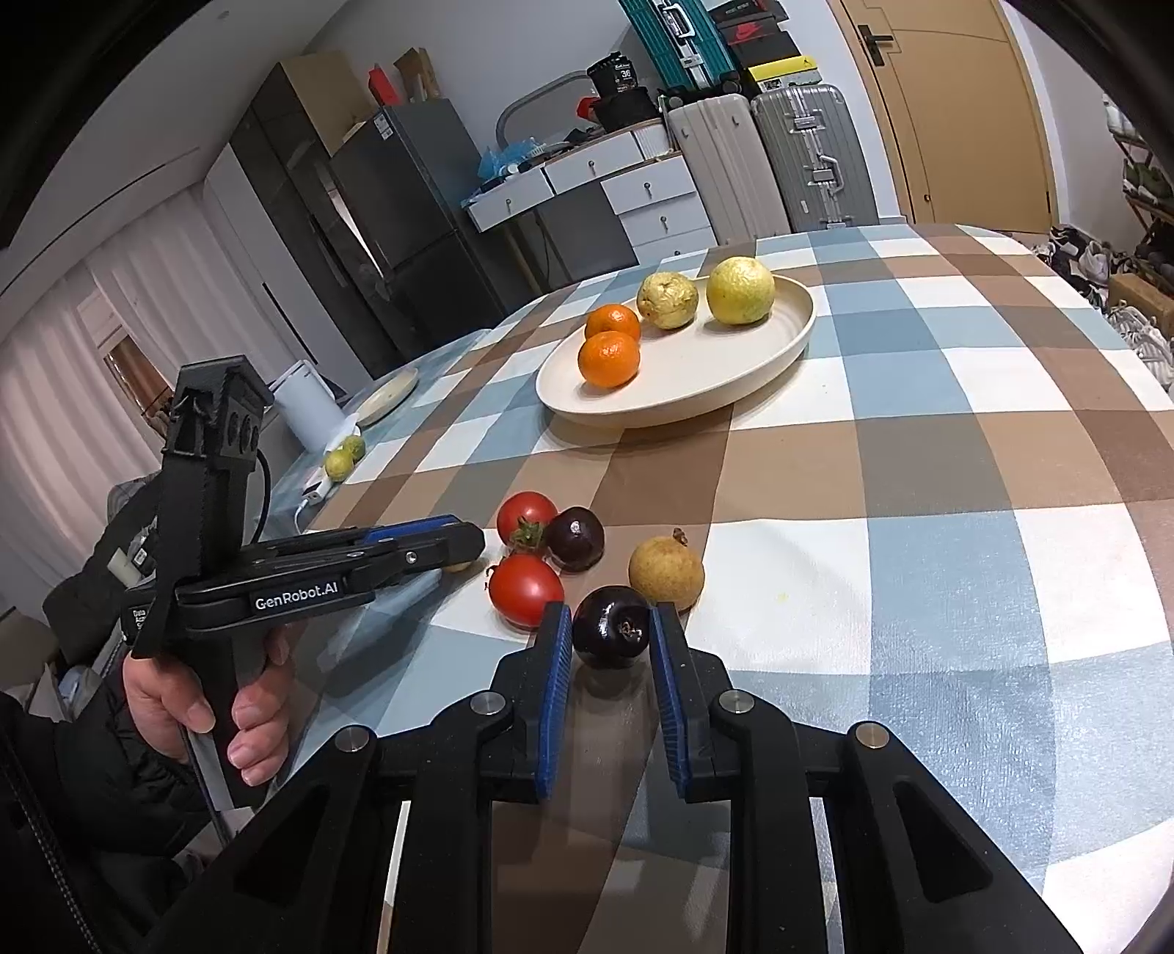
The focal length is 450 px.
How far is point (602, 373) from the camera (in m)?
0.29
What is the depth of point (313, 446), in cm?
99.8
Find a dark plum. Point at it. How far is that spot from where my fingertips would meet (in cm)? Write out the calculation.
Where the fingertips would meet: at (611, 632), depth: about 12.9 cm
Dark plum: at (611, 635), depth: about 12.0 cm
Forward = object depth - fingertip depth = 12.0 - 12.9 = -0.9 cm
Right of the fingertips: about 0.0 cm
Down from the fingertips: about -0.2 cm
Total distance = sqrt(forward^2 + right^2 + down^2) = sqrt((-0.9)^2 + 0.0^2 + (-0.2)^2) = 0.9 cm
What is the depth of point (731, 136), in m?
1.14
